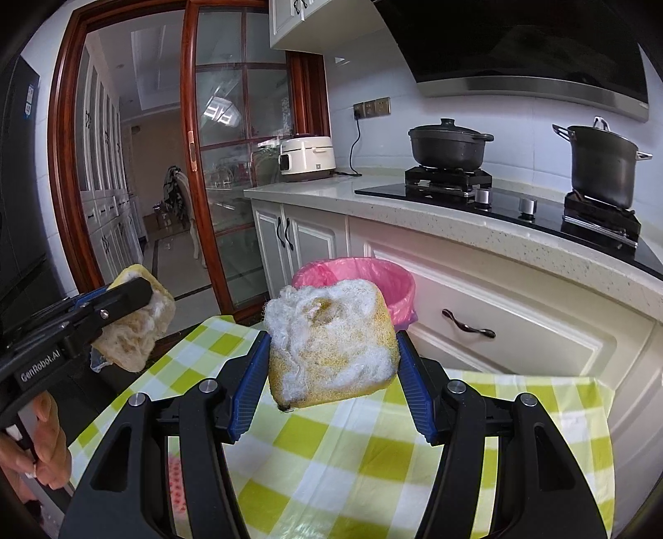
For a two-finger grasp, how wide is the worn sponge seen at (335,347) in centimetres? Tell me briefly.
5.7cm
